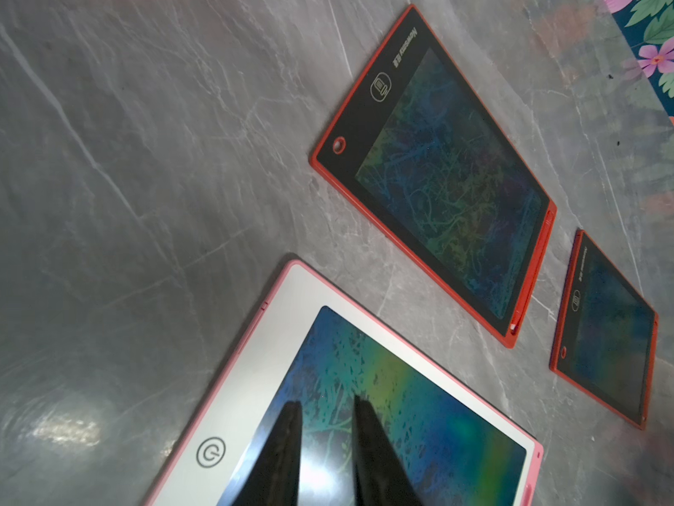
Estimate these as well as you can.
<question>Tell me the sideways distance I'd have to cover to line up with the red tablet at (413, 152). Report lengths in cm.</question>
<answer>Right: 5.4 cm</answer>
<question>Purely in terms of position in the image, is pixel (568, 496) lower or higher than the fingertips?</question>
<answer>Lower</answer>
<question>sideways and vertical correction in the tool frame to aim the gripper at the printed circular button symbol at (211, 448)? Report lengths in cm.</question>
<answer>Left: 6.0 cm; down: 5.1 cm</answer>
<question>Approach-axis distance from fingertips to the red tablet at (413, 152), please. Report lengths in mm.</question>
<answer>Around 146 mm</answer>
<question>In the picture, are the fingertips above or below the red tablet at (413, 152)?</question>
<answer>Below</answer>
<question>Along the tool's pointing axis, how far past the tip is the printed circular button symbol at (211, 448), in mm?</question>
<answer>Around 19 mm</answer>
